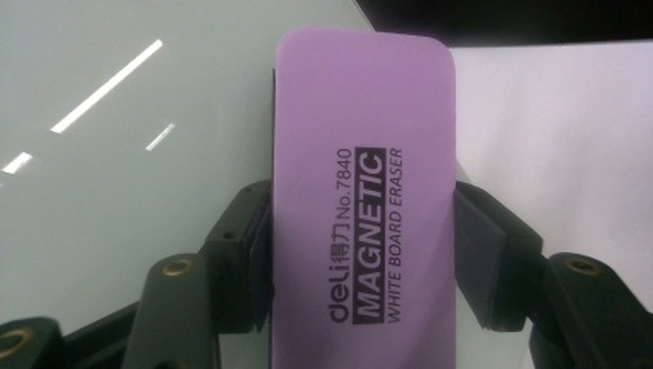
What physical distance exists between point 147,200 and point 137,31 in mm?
62

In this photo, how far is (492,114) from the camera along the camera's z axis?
0.356 meters

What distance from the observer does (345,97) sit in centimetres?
8.2

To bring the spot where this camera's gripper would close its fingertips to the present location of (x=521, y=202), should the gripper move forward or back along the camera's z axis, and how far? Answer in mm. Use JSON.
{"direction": "forward", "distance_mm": 166}

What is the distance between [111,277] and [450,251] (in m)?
0.104

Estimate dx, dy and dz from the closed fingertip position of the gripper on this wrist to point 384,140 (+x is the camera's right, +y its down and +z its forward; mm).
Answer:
(5, -18, -31)

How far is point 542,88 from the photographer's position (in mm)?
355

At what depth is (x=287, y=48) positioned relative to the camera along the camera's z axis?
83 millimetres

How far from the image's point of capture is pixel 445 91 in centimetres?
8.6

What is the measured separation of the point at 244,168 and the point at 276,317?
0.050 meters

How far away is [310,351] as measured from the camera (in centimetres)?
7.6

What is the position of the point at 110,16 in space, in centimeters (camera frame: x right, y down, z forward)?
(-7.4, -5.8, 11.3)

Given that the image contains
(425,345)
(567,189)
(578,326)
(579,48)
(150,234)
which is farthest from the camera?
(579,48)

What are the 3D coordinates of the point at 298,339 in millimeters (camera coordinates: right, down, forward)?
(-7, 35, 76)

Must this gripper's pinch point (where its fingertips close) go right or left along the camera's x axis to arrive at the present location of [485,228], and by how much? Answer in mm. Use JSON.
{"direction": "right", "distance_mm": 25}

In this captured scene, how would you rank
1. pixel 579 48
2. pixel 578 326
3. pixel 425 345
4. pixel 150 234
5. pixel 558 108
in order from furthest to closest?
pixel 579 48, pixel 558 108, pixel 150 234, pixel 425 345, pixel 578 326

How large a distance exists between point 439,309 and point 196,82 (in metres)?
0.097

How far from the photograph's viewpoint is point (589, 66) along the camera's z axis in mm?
351

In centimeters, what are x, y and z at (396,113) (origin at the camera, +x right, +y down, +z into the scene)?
(1.7, -1.8, 8.3)

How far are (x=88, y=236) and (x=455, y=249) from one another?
0.111 metres

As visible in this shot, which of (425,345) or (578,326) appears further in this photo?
(425,345)

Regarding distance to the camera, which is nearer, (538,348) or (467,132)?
(538,348)

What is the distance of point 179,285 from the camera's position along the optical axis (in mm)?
59

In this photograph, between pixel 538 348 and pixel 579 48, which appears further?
pixel 579 48

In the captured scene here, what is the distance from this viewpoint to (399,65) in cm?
8.5

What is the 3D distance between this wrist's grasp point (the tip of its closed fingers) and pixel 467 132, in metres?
0.282

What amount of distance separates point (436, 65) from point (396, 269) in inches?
2.08
